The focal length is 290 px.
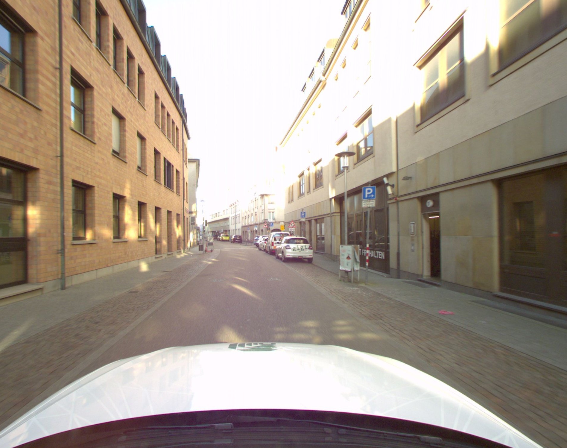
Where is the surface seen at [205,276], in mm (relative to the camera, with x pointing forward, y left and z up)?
(10876, 3076, -1992)

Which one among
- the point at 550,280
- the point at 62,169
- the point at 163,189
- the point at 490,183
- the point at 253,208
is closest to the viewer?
the point at 550,280

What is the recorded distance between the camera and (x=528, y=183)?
7009 millimetres

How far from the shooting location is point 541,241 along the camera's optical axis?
6.53 meters

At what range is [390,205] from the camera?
12.2m

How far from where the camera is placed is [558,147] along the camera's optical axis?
19.3 feet

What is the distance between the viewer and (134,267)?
45.6ft

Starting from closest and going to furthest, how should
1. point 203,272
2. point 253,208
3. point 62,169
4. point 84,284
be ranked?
point 62,169 → point 84,284 → point 203,272 → point 253,208

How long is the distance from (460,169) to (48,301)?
1116 centimetres

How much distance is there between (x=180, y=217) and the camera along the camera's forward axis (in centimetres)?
2509

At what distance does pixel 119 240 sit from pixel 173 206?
10.6 m

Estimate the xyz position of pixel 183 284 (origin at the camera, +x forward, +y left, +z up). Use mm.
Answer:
(9157, 3324, -1967)

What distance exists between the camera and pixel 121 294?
765 centimetres

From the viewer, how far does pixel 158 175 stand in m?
19.2

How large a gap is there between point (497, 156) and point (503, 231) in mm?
1699

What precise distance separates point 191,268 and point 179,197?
12.6 meters

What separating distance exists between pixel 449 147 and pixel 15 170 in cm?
1205

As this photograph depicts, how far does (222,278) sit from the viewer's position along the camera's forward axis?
10209 millimetres

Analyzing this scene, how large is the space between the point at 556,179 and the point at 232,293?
7.01m

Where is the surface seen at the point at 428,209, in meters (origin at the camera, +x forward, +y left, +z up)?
(9.94, -4.51, 0.43)

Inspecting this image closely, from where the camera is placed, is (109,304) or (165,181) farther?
(165,181)

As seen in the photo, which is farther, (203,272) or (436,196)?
(203,272)

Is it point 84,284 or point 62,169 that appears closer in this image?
point 62,169
